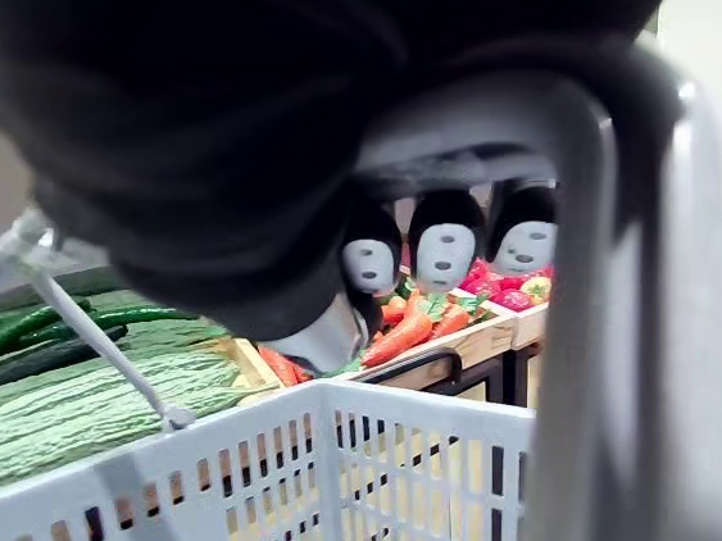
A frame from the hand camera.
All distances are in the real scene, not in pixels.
Determine the distance from the spot at pixel (148,448) to the spot at pixel (504,142).
roughly 0.252 m
Is the gap between the camera and the spot at pixel (389,290) smaller than 0.2 m?
yes
I need to know which is nearer the camera, the spot at pixel (148,448) or the spot at pixel (504,142).
the spot at pixel (504,142)
What depth does the camera see the spot at pixel (409,427) at?
roughly 0.258 m
Who is nearer to the camera, the spot at pixel (114,231) or the spot at pixel (391,221)?
the spot at pixel (114,231)
Tell me if the spot at pixel (452,155) is beyond 0.1 m from the camera.
no
